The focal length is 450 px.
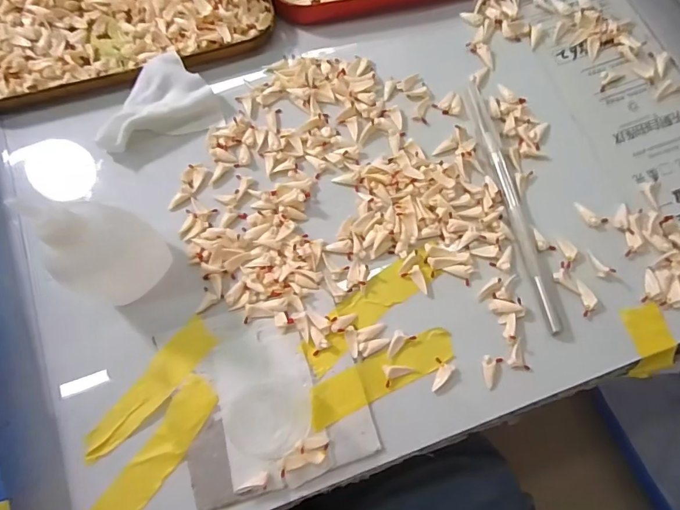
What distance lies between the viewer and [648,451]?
83.9 cm

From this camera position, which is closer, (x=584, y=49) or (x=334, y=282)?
(x=334, y=282)

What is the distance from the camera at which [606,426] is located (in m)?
0.903

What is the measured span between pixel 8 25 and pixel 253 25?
0.496 feet

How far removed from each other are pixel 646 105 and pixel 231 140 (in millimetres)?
249

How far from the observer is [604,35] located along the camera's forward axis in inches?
10.84

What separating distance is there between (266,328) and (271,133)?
116mm

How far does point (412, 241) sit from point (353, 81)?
108 millimetres

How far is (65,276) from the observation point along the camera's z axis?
19.9 cm

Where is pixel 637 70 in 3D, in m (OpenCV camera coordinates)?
(0.181, -0.112, 0.271)

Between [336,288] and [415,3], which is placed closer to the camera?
[336,288]

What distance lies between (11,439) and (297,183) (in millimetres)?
189

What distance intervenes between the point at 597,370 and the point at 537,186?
0.104 meters

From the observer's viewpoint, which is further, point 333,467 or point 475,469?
point 475,469

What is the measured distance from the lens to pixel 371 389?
22.8 centimetres

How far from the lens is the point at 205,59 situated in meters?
0.278

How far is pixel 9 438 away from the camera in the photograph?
21.0 cm

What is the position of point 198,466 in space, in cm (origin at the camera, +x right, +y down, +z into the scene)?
(-6.9, 10.3, 21.7)

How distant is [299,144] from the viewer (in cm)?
26.3

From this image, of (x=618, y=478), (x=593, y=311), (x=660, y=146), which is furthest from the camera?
(x=618, y=478)

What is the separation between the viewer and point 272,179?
0.264 meters

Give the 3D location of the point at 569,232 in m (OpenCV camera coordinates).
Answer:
(0.128, -0.013, 0.248)

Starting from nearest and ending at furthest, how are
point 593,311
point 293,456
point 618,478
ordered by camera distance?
1. point 293,456
2. point 593,311
3. point 618,478
